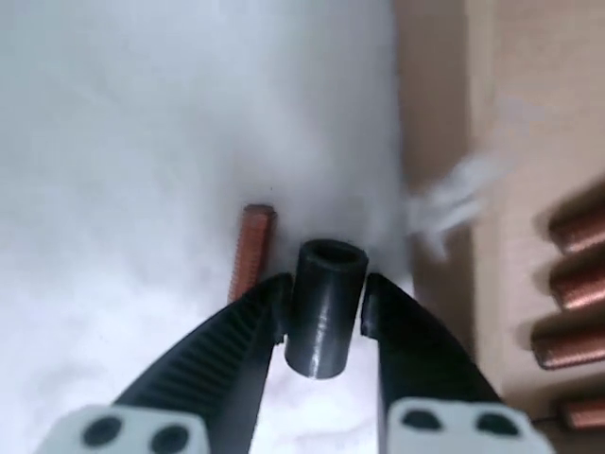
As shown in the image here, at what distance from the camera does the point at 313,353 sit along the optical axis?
0.390 ft

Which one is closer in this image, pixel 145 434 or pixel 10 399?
pixel 145 434

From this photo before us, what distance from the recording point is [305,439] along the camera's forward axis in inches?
5.64

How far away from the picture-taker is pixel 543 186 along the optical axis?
0.116 m

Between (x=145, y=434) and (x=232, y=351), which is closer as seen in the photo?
(x=145, y=434)

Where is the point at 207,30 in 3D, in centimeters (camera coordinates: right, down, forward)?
(-2.4, -4.5, 9.7)

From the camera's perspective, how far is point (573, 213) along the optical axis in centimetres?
11.9

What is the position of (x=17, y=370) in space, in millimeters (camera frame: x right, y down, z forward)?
(-88, 43, 127)

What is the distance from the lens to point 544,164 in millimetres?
113

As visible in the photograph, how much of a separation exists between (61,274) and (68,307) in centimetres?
1.0

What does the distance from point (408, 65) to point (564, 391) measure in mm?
117

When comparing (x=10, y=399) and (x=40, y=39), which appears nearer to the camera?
(x=40, y=39)

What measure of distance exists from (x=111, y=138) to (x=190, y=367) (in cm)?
5.8

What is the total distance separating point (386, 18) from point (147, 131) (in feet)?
0.205

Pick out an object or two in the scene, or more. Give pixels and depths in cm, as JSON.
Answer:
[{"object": "black sleeve", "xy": [326, 317], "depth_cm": 11.5}, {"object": "copper-coloured bolt", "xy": [253, 248], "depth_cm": 11.5}]

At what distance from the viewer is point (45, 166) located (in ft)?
0.349

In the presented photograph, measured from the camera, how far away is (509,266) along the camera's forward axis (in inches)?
4.87

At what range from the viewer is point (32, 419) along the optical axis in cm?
13.4
